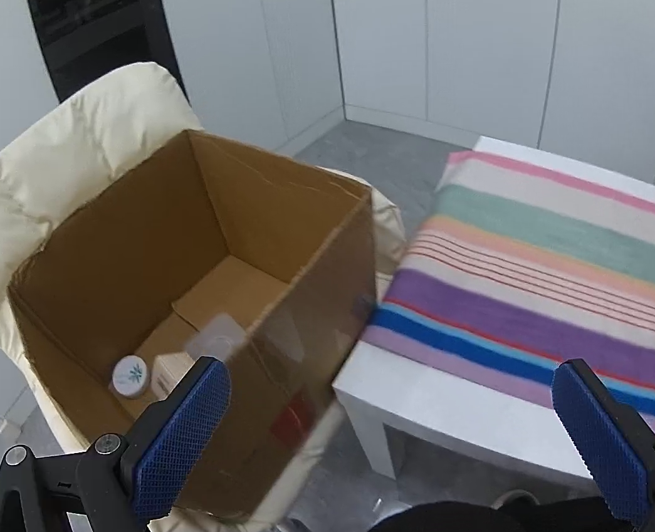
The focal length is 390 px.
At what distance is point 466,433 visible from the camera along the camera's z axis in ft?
1.05

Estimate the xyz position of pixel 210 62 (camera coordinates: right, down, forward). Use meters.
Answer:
(-0.391, -0.628, 1.055)

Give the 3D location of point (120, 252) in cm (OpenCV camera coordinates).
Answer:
(-25.1, -1.4, 41.7)

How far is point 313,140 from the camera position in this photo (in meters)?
1.62

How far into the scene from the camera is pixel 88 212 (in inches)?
14.29

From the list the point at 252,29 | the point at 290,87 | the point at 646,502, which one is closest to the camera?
the point at 646,502

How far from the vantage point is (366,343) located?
408mm

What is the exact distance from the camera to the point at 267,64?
48.66 inches

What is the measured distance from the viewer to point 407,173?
1362mm

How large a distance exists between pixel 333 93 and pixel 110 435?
1714 millimetres

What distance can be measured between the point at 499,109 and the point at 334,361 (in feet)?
4.03

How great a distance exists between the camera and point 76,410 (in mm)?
255

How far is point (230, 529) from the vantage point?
0.31m

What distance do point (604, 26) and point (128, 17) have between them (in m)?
1.37

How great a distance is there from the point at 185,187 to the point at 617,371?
55.6 cm

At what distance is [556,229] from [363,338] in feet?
1.03

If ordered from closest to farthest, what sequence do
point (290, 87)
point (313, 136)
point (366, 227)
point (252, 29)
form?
point (366, 227), point (252, 29), point (290, 87), point (313, 136)

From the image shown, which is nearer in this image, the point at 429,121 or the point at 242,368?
the point at 242,368

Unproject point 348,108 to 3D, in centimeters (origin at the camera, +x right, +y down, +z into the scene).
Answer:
(8.2, -72.4, 167.3)

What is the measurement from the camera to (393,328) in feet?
1.34

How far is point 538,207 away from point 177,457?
1.847 feet

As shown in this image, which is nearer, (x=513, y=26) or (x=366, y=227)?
(x=366, y=227)

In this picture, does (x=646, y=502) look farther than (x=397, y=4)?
No
